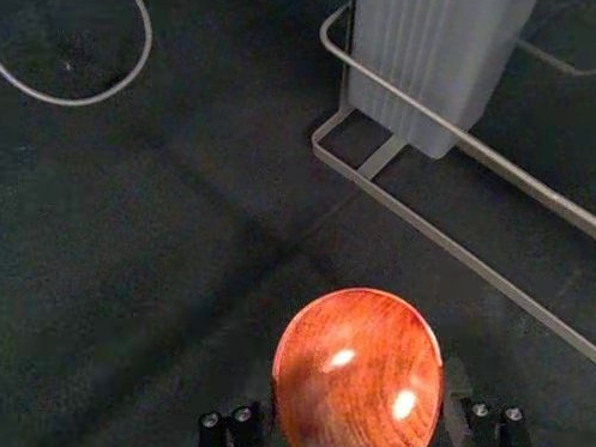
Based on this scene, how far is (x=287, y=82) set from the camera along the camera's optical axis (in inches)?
11.63

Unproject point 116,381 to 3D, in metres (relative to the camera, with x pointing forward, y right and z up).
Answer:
(0.219, -0.081, -0.071)

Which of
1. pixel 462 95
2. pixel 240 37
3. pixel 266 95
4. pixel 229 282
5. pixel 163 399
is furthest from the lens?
pixel 240 37

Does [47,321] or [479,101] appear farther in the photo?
[47,321]

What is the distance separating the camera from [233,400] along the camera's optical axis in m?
0.21

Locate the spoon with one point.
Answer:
(359, 382)

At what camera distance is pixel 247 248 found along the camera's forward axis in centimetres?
24.5

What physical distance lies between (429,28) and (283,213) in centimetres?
12.1

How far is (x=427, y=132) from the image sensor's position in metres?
0.21

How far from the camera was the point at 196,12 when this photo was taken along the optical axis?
1.067ft

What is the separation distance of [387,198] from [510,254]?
0.231ft

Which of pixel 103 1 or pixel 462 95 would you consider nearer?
pixel 462 95

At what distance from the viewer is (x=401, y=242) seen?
244 mm

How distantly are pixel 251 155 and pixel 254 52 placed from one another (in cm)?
8.3

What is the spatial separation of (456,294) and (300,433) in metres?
0.12

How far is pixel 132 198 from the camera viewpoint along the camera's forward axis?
0.850 feet

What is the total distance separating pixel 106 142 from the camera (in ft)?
0.90

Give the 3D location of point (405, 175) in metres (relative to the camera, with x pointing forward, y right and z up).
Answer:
(0.264, 0.061, 0.027)
